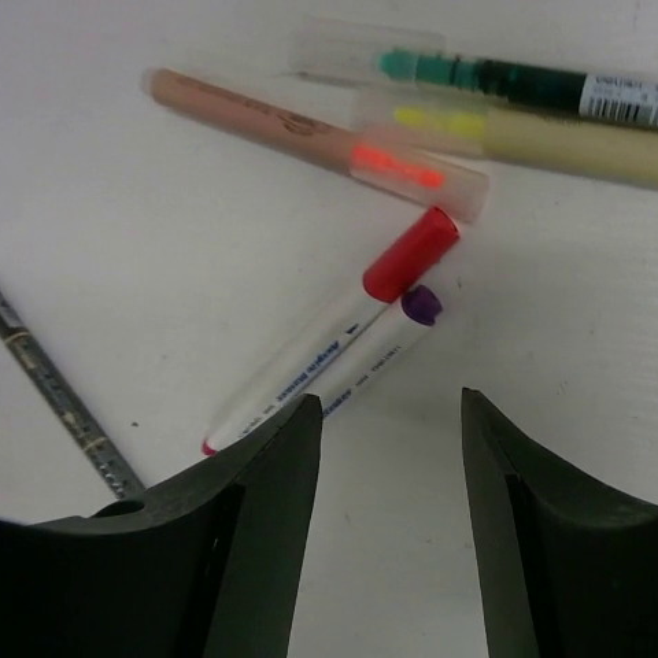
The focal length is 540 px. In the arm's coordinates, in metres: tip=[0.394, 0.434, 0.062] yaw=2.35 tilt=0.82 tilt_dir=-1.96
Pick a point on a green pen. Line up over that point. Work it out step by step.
Green pen: at (335, 48)
Going straight down, the gripper lands at: (421, 384)
Offset right in the picture ≈ -0.020 m
Offset up in the picture ≈ 0.098 m
Picture right, in the arm's axes = (cos(yaw), sin(yaw)) = (cos(2.35), sin(2.35)) = (-0.703, 0.711)
Picture up, in the arm's axes = (-sin(yaw), cos(yaw)) = (-0.711, -0.703)
Move = offset right × picture right + offset up × picture up = -0.020 × (-0.703, 0.711) + 0.098 × (-0.711, -0.703) = (-0.056, -0.083) m
Goal = tip + move = (0.394, 0.434) + (-0.056, -0.083) = (0.338, 0.351) m
Distance to move = √((-0.056)² + (-0.083)²) = 0.100 m
Lined up before moving (within 0.02 m)? 0.100 ≥ 0.02, so no
